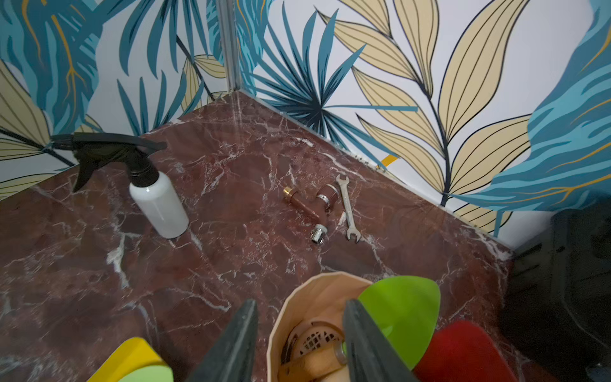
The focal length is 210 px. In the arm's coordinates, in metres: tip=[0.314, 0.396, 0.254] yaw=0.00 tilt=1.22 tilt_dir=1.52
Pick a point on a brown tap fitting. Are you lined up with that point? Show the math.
Brown tap fitting: pixel (315, 207)
Going straight down, the gripper lands at: (277, 367)
Error right in the image ≈ 0.052 m
Error up in the image ≈ 0.218 m
Image right, in the arm's axes = (cos(yaw), sin(yaw)) = (cos(0.00), sin(0.00)) = (1.000, 0.000)
Image up, in the arm's axes = (-sin(yaw), cos(yaw)) = (0.000, 1.000)
Move = error right × image right + error up × image up = 0.052 × (1.000, 0.000) + 0.218 × (0.000, 1.000) = (0.052, 0.218) m
Target = tip + move = (0.314, 0.396) + (0.052, 0.218) = (0.366, 0.614) m
Length of the move = √(0.052² + 0.218²) = 0.224 m
Lined up (within 0.02 m)? 0.224 ≥ 0.02, so no
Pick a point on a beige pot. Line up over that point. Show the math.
Beige pot: pixel (315, 303)
Going straight down, the gripper lands at: (277, 367)
Error right in the image ≈ 0.042 m
Error up in the image ≈ 0.059 m
Image right, in the arm's axes = (cos(yaw), sin(yaw)) = (cos(0.00), sin(0.00)) = (1.000, 0.000)
Image up, in the arm's axes = (-sin(yaw), cos(yaw)) = (0.000, 1.000)
Move = error right × image right + error up × image up = 0.042 × (1.000, 0.000) + 0.059 × (0.000, 1.000) = (0.042, 0.059) m
Target = tip + move = (0.314, 0.396) + (0.042, 0.059) = (0.356, 0.455) m
Length of the move = √(0.042² + 0.059²) = 0.072 m
Lined up before the move (within 0.02 m)? 0.072 ≥ 0.02, so no
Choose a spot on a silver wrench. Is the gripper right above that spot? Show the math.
Silver wrench: pixel (340, 180)
Going straight down, the gripper lands at: (277, 367)
Error right in the image ≈ 0.114 m
Error up in the image ≈ 0.301 m
Image right, in the arm's axes = (cos(yaw), sin(yaw)) = (cos(0.00), sin(0.00)) = (1.000, 0.000)
Image up, in the arm's axes = (-sin(yaw), cos(yaw)) = (0.000, 1.000)
Move = error right × image right + error up × image up = 0.114 × (1.000, 0.000) + 0.301 × (0.000, 1.000) = (0.114, 0.301) m
Target = tip + move = (0.314, 0.396) + (0.114, 0.301) = (0.428, 0.697) m
Length of the move = √(0.114² + 0.301²) = 0.322 m
Lined up (within 0.02 m)? 0.322 ≥ 0.02, so no
